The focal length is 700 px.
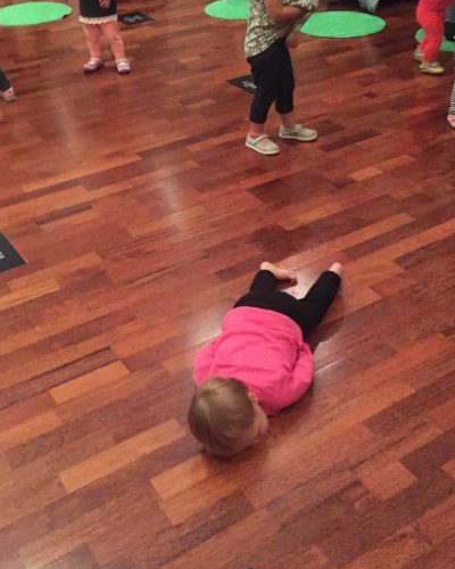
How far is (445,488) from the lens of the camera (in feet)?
5.32

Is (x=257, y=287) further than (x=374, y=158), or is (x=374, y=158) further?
(x=374, y=158)

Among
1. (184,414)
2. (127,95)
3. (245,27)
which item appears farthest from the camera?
(245,27)

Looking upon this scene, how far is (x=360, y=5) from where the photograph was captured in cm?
485

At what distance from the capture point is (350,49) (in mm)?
4130

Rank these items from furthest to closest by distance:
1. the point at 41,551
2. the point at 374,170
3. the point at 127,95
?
the point at 127,95 → the point at 374,170 → the point at 41,551

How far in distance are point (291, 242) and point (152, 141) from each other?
105 centimetres

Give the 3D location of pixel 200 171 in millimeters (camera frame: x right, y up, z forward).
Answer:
(-113, 480, 2924)

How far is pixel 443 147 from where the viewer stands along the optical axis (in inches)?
119

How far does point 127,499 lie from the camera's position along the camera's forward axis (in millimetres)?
1642

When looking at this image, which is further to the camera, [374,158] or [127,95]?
[127,95]

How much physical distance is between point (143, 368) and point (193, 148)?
4.61ft

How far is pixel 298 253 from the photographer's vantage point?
7.93 ft

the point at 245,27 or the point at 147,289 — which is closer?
the point at 147,289

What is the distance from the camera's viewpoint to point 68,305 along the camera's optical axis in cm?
222

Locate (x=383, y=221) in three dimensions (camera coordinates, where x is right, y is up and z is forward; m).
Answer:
(0.58, 0.23, 2.56)

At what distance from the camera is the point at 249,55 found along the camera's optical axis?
282 centimetres

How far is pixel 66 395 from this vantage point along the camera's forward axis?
1.90m

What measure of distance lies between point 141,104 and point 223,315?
5.87 feet

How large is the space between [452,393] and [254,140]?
159cm

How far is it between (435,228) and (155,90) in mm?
1863

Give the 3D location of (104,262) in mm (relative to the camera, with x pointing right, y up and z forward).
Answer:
(-426, 77, 2404)

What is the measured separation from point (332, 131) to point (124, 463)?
202cm
